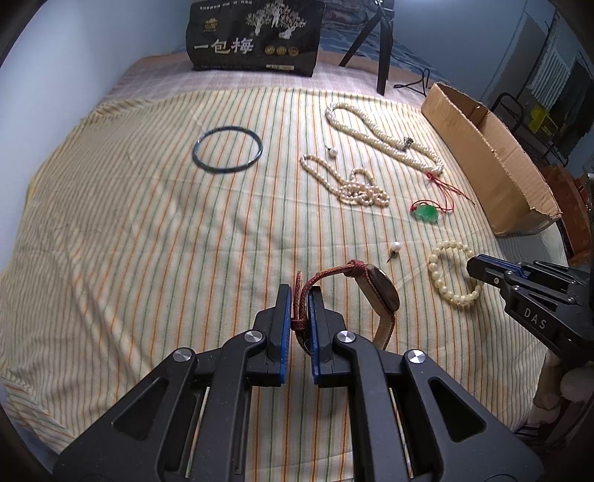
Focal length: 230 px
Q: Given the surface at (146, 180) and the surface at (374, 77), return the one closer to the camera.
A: the surface at (146, 180)
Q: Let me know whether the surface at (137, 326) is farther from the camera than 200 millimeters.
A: no
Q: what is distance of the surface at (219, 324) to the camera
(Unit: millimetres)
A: around 135 millimeters
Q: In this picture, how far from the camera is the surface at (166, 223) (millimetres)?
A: around 163 millimeters
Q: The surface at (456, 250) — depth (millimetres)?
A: around 182 millimeters
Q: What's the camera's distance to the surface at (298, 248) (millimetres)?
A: around 166 millimeters
